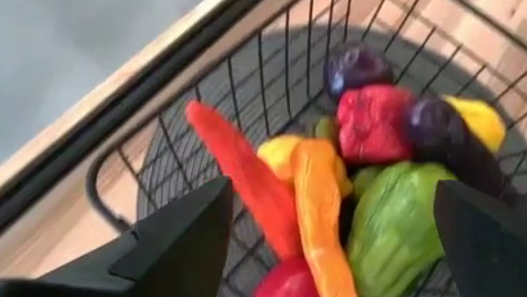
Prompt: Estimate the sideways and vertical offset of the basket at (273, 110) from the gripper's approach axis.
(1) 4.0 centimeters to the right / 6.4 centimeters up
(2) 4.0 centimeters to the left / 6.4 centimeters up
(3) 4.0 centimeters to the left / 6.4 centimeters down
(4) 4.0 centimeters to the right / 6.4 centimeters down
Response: 3

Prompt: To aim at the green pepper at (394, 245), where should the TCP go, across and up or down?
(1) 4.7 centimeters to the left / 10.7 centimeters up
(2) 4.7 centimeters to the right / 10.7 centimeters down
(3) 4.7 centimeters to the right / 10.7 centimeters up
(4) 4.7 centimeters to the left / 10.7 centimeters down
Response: 2

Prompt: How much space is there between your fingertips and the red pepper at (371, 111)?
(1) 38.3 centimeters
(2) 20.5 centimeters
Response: 2

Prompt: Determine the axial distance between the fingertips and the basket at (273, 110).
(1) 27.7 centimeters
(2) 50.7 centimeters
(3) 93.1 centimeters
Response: 1

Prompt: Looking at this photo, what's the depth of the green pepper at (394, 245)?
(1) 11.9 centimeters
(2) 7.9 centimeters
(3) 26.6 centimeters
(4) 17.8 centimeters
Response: 3

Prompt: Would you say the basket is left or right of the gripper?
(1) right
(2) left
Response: 2

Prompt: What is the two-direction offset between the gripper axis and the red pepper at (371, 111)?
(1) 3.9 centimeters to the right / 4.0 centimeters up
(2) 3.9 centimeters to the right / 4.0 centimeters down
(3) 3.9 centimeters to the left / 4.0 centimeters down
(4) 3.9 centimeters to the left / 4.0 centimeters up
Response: 2

